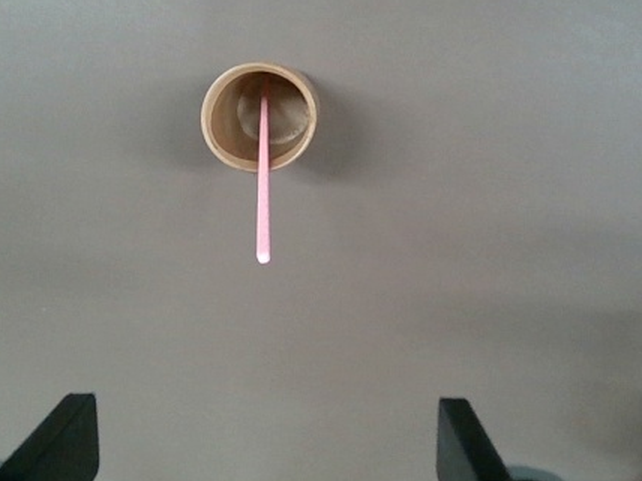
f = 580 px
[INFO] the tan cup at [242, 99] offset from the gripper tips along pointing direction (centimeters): 38
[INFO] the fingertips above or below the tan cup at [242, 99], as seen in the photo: below
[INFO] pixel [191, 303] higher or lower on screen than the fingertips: higher
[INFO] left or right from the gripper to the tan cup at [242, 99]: left
